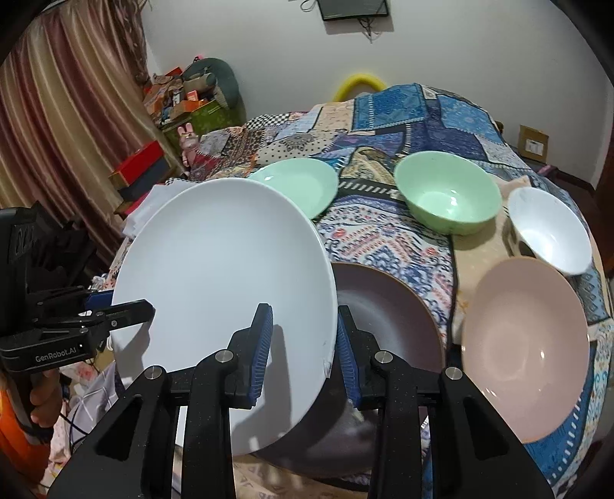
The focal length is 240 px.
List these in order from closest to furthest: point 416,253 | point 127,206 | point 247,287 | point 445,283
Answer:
point 247,287, point 445,283, point 416,253, point 127,206

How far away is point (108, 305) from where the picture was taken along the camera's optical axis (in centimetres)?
16.4

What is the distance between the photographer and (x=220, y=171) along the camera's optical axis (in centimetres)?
82.6

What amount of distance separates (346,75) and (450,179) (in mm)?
1384

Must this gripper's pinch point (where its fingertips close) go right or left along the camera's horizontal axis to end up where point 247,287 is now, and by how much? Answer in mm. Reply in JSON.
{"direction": "left", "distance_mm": 36}

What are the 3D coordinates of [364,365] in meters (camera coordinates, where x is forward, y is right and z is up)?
(0.074, 0.022, -0.038)

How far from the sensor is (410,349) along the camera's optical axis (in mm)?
166

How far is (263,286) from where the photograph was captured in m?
0.15

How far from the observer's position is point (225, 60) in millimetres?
1257

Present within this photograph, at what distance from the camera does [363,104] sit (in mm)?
689

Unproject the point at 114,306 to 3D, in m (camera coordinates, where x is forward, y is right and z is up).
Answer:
(0.137, -0.142, -0.039)

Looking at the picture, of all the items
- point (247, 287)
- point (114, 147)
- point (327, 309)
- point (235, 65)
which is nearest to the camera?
point (327, 309)

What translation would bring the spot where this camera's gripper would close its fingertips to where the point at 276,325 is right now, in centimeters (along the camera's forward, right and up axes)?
(0.2, -1.5, -0.3)

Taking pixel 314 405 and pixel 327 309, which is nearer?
pixel 327 309

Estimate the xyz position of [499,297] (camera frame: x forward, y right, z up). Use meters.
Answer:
(0.162, 0.187, -0.039)

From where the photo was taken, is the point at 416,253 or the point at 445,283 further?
the point at 416,253

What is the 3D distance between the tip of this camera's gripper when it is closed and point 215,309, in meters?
0.07

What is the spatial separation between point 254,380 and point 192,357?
0.10 metres

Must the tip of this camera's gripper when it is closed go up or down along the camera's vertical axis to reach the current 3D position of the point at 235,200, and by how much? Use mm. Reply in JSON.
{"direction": "up", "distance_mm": 76}

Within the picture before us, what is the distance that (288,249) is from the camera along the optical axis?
139 millimetres

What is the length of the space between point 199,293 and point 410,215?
261mm

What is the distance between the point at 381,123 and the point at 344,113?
0.17 m

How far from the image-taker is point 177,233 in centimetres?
18.0

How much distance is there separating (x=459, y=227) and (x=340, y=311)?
19.0 centimetres

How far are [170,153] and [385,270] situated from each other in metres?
1.80

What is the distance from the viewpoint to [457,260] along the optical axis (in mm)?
214

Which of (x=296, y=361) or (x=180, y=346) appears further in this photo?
(x=180, y=346)
